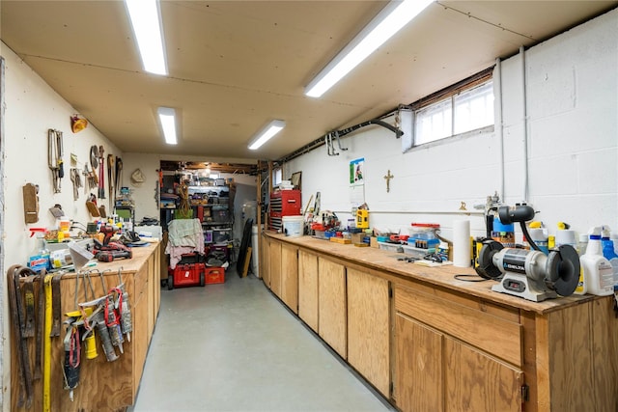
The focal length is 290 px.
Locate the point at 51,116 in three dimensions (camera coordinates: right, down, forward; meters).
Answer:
(-2.11, -0.74, 2.36)

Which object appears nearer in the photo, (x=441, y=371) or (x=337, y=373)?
(x=441, y=371)

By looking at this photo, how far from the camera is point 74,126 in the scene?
109 inches

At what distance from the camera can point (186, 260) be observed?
534cm

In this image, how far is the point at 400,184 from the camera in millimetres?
2912

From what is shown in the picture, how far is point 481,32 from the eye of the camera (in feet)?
5.62

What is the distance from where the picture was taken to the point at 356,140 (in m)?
3.61

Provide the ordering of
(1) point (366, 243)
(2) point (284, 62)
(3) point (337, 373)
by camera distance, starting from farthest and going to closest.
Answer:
(1) point (366, 243)
(3) point (337, 373)
(2) point (284, 62)

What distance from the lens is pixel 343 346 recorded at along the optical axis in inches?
102

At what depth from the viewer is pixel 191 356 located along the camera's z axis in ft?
9.07

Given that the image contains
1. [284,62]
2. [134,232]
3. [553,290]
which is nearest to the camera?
[553,290]

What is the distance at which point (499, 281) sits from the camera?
5.09 ft

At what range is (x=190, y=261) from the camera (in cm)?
536

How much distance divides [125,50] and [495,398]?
9.40 feet

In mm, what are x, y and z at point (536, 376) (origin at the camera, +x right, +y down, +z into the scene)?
(963, 724, 1219)

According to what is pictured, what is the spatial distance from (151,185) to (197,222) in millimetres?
1178

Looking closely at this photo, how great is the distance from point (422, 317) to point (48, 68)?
3.09 metres

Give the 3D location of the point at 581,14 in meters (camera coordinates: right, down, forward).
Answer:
(1.47, -1.03, 1.55)

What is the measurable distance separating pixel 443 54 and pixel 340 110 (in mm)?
1273

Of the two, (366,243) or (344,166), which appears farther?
(344,166)

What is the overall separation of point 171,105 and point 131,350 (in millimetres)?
2225

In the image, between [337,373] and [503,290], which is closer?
[503,290]

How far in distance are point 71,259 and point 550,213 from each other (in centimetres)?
314
